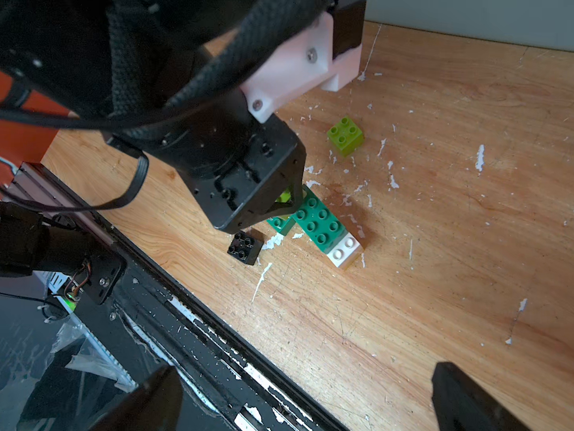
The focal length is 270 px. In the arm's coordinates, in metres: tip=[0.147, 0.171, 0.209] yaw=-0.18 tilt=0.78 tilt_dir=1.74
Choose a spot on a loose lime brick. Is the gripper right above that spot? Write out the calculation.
Loose lime brick: at (345, 135)
Spot straight below the gripper: (368, 328)
Gap right in the picture: about -0.014 m
Gap up in the picture: about 0.201 m
Picture right, in the arm's axes = (cos(yaw), sin(yaw)) = (cos(-0.18), sin(-0.18)) = (0.984, -0.179)
Picture up, in the arm's axes = (-sin(yaw), cos(yaw)) = (0.179, 0.984)
Move = gap right * picture right + gap up * picture up = -0.014 * (0.984, -0.179) + 0.201 * (0.179, 0.984) = (0.022, 0.200) m
New position = tip + move = (0.147, 0.171) + (0.022, 0.200) = (0.169, 0.371) m
Length of the move = sqrt(0.022^2 + 0.200^2) = 0.201 m
Lined up (within 0.02 m)? 0.201 >= 0.02, so no
